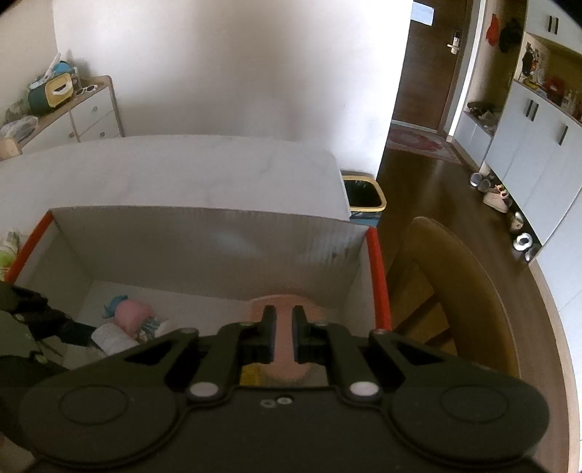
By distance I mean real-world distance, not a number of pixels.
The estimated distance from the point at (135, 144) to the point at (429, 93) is 2896 millimetres.
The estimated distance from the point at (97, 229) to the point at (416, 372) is 242 millimetres.
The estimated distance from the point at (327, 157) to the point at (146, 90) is 882 millimetres.
